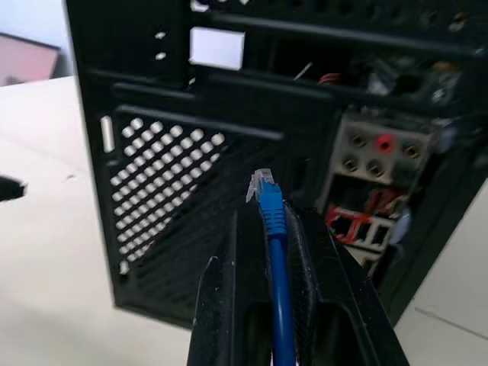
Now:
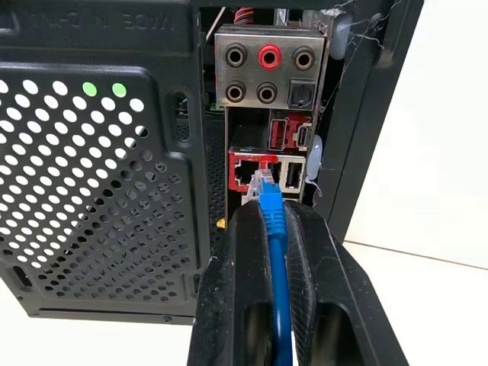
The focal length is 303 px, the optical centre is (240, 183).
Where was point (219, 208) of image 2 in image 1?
hidden
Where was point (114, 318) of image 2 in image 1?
[185, 325]
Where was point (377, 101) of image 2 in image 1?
[467, 190]
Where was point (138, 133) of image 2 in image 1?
hidden
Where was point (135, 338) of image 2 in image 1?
hidden
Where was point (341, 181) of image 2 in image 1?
[420, 249]
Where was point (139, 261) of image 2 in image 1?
hidden
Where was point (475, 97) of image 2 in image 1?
out of view
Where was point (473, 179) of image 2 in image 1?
out of view
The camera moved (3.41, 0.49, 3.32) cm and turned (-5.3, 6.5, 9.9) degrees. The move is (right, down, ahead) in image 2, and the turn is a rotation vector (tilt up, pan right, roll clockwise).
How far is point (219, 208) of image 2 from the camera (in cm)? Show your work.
Same point in image 1: hidden, so can't triangulate
Depth by eye ~ 14.9 cm
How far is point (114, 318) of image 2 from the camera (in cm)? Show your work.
Same point in image 1: (185, 325)
Lens distortion: small
Without the rotation = (185, 325) rotated by (5.3, -6.5, -9.9) degrees = (174, 305)
Parallax in x = 174 - 114 = 60 px
Pixels from centre = 174 - 240 = -66 px
Depth = (focal length * move right - pixels from centre * move ahead) / parallax = (303 * 3.41 - (-66) * 3.32) / 60 = (1033.23 - (-219.12)) / 60 = 1252.35 / 60 = 20.9 cm
